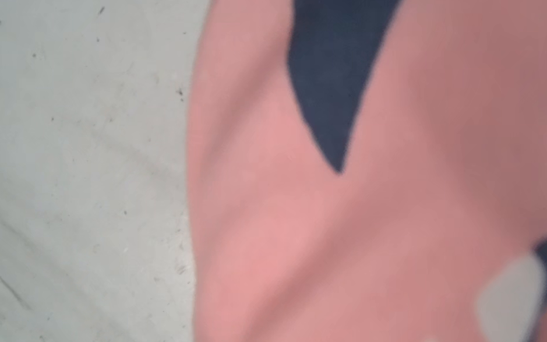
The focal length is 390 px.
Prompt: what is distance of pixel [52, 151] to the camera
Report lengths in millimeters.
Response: Around 161 mm

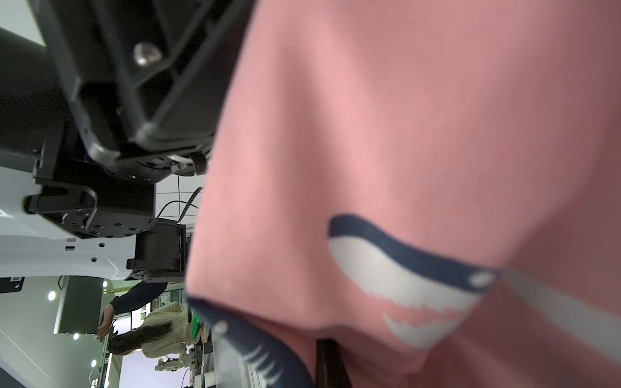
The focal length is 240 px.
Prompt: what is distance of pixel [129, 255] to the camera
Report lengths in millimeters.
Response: Around 314 mm

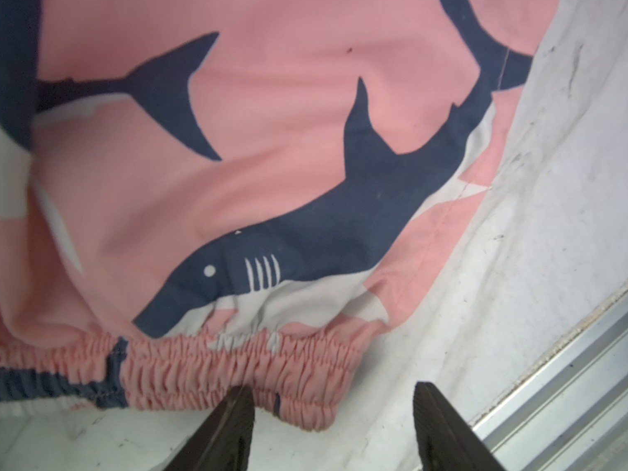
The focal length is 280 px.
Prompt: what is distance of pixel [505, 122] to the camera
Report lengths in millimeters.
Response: Around 118 mm

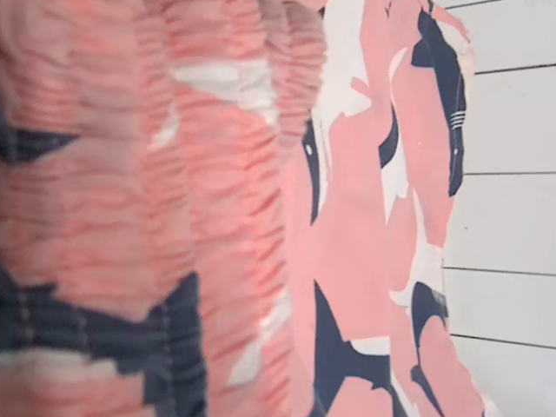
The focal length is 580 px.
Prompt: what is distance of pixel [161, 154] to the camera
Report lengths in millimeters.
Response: Around 70 mm

